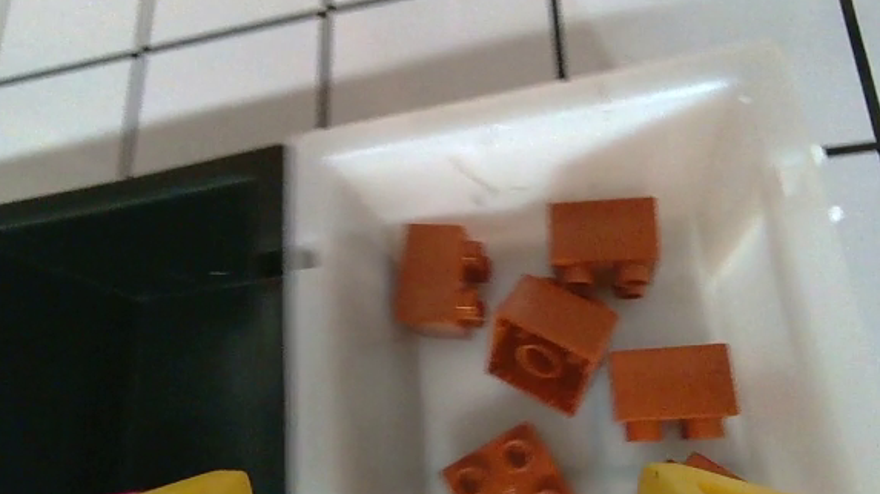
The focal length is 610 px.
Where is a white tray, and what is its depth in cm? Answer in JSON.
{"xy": [702, 134], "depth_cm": 14.9}
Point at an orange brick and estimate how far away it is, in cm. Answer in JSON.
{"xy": [509, 487], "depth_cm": 17.7}
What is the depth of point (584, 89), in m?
0.145
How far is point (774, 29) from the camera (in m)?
0.217
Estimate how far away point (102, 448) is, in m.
0.224
